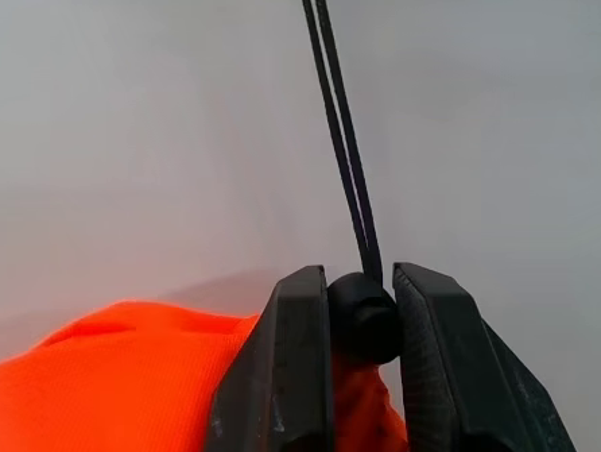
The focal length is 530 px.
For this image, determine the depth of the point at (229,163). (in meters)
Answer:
I'd estimate 0.121m.
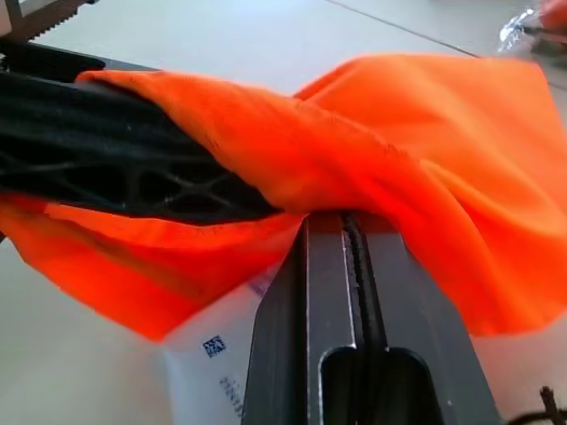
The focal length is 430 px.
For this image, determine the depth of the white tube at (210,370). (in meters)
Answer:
I'd estimate 0.109m.
